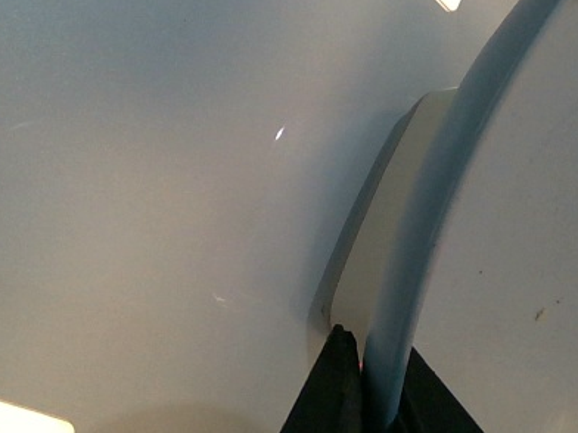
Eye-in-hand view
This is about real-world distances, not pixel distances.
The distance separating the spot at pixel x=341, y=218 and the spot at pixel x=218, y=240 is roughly 0.108 metres.
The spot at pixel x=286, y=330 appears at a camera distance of 0.444 metres.
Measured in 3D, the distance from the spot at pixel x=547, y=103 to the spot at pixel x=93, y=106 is 0.308 metres.
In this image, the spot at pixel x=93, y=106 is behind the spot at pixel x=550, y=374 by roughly 0.225 metres.
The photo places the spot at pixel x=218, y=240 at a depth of 0.414 metres.
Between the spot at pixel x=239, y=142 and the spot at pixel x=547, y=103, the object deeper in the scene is the spot at pixel x=239, y=142.
